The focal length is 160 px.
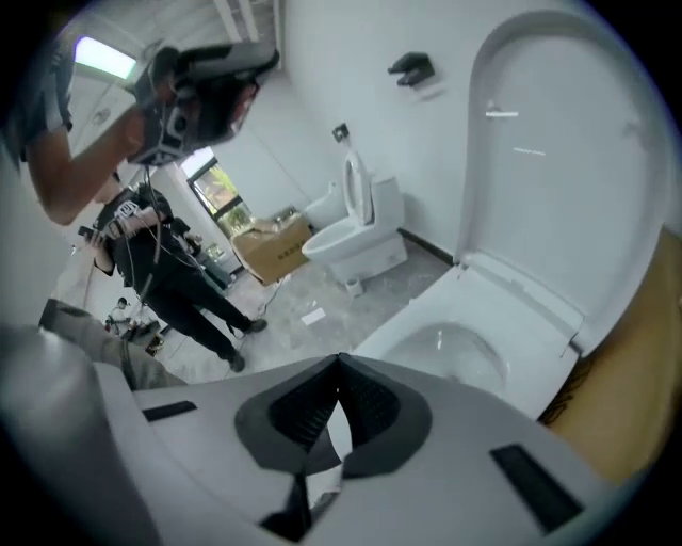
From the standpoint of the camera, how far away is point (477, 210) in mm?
305

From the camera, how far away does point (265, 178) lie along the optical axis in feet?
6.599

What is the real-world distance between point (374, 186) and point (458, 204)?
0.447 m

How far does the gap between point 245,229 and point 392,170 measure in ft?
4.788

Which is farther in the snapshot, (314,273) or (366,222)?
(314,273)

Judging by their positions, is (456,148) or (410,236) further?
(410,236)

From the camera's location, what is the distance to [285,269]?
1720 millimetres

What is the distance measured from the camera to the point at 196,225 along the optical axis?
6.972 feet

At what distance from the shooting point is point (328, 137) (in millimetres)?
1582

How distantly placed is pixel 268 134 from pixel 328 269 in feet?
6.847

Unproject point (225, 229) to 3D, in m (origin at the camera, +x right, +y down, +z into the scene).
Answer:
(-2.068, -0.825, 2.465)

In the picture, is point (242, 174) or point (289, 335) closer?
point (289, 335)

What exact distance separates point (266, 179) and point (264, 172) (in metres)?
0.112

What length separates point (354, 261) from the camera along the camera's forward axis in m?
1.123

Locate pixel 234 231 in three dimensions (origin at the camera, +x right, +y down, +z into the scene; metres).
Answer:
(-1.903, -0.789, 2.537)

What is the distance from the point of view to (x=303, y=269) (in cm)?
169.6

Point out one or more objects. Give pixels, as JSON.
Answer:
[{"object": "solid oval lid", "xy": [564, 161]}]

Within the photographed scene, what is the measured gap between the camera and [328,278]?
1396mm
